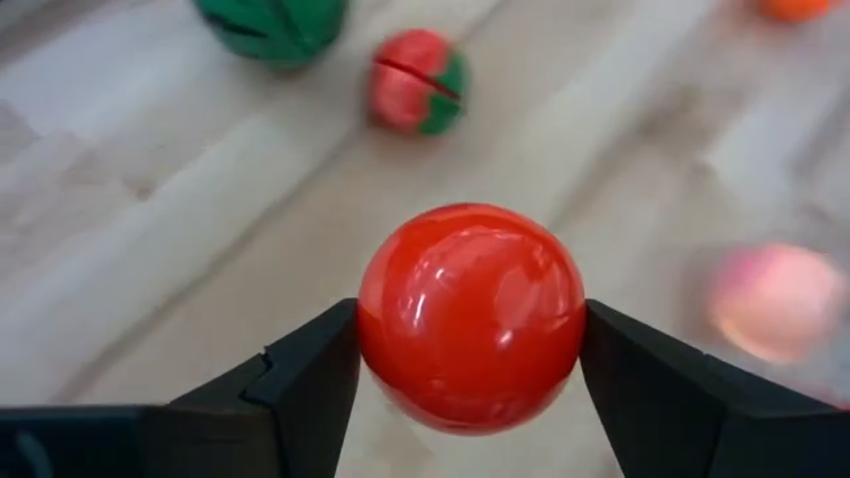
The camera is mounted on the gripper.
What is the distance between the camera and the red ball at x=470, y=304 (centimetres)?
8.4 cm
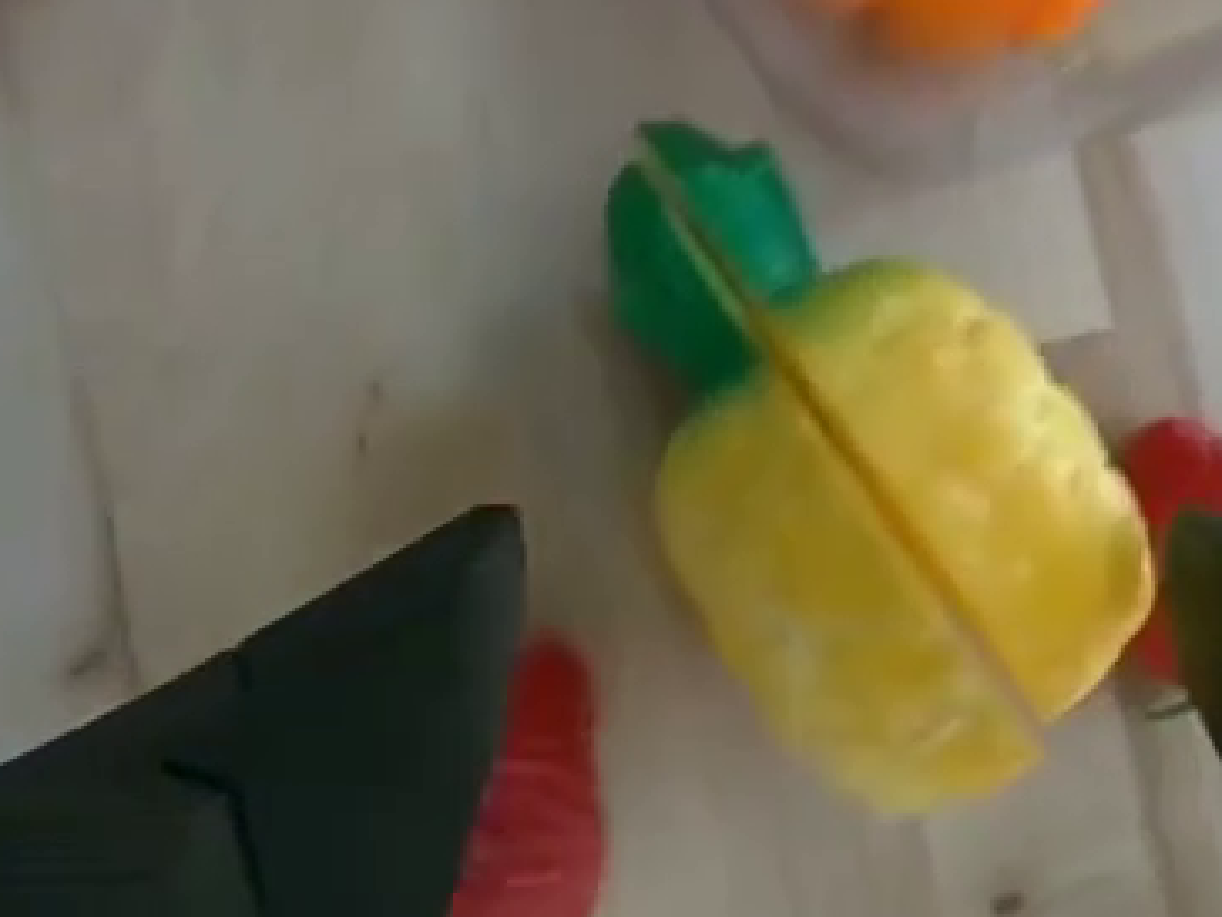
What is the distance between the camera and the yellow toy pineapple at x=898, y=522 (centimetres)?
10.6 cm
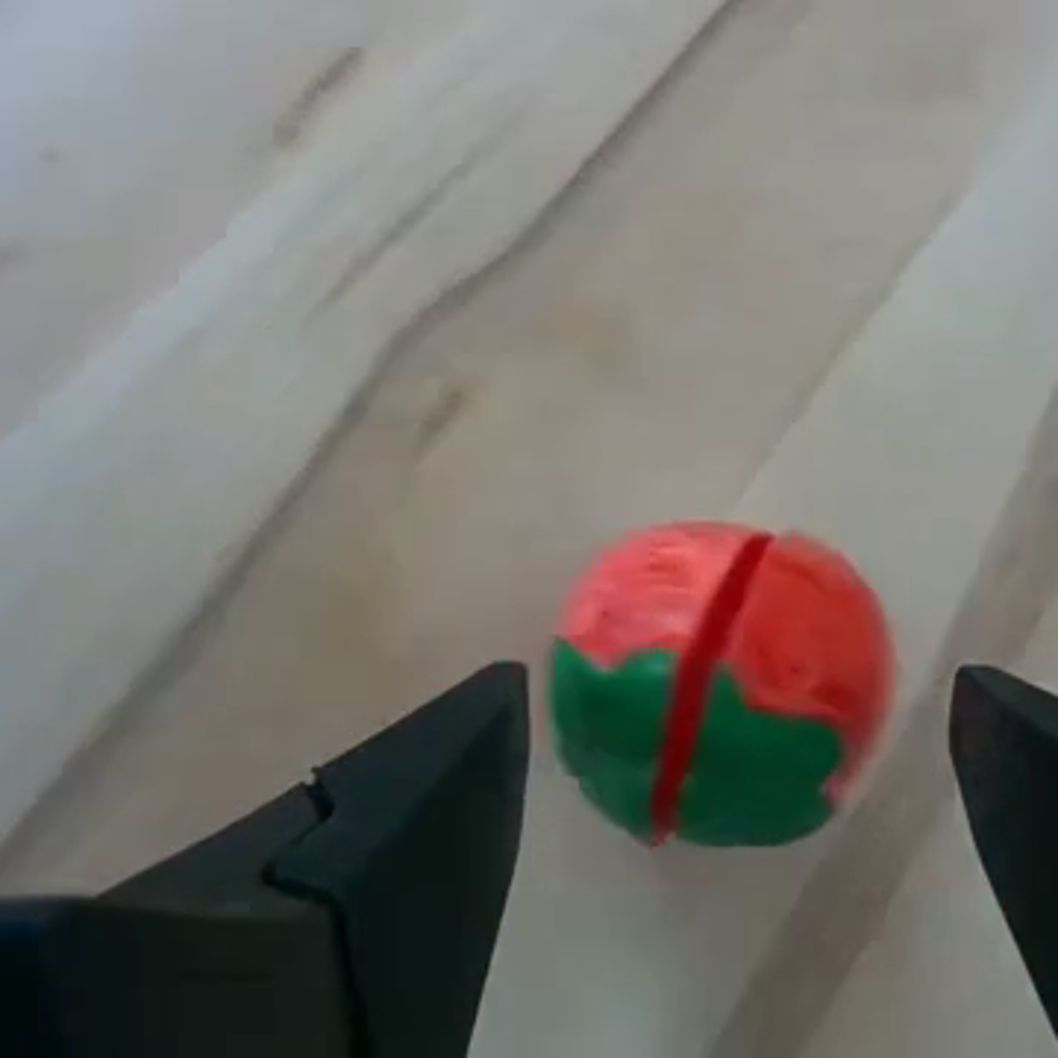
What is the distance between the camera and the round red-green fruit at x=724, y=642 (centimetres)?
10.9 cm
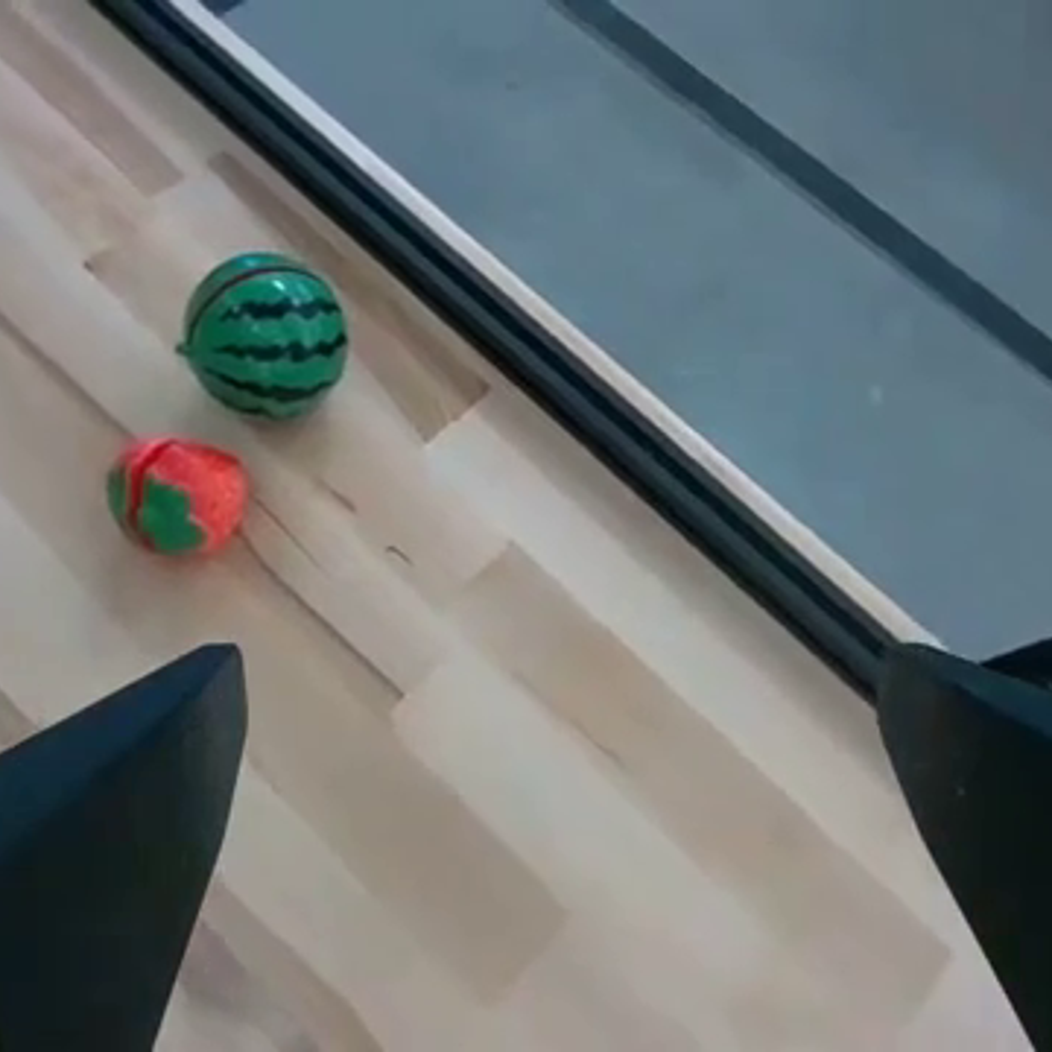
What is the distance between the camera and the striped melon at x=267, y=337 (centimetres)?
34.7 cm
